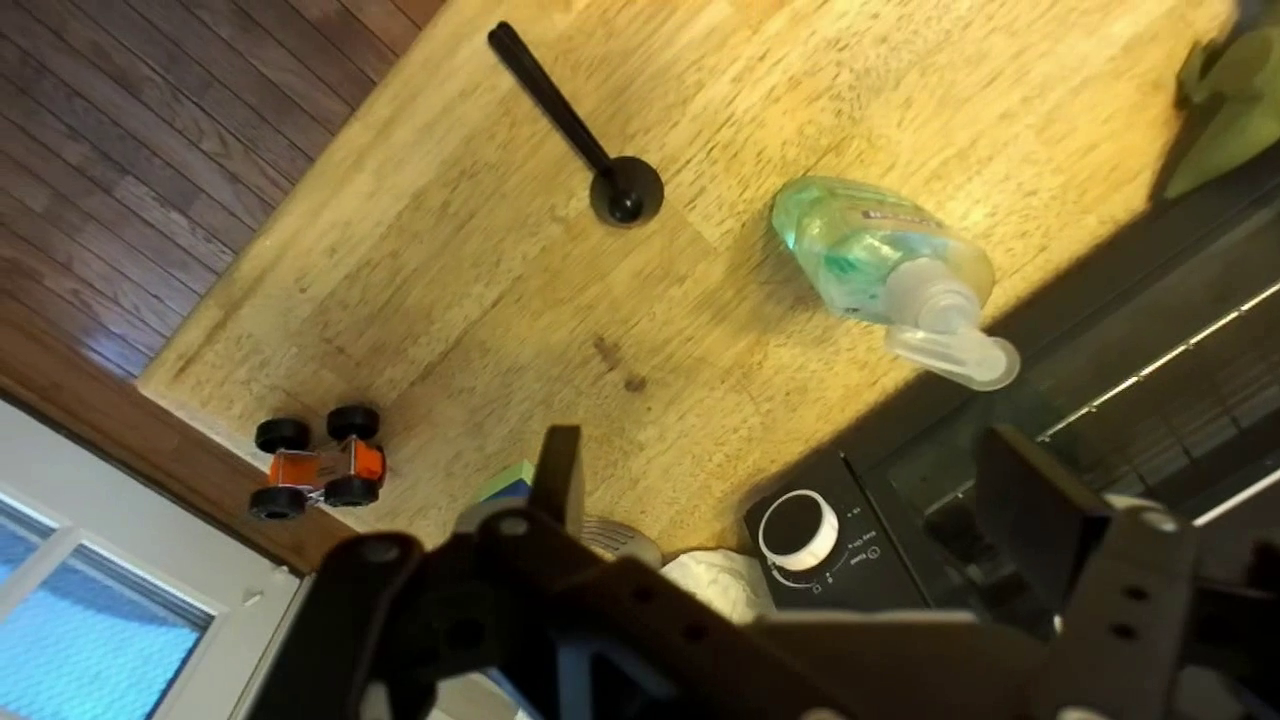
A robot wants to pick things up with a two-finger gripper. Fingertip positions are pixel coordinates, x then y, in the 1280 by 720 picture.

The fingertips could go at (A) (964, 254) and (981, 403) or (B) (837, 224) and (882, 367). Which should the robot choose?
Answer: A

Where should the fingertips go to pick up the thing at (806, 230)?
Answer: [[851, 355], [1025, 309]]

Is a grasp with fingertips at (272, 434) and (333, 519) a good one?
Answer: Yes

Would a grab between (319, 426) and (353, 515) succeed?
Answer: Yes

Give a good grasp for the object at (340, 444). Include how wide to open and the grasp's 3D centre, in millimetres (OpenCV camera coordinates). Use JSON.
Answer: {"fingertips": [[252, 462], [403, 466]], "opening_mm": 86, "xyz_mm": [-185, 58, 428]}

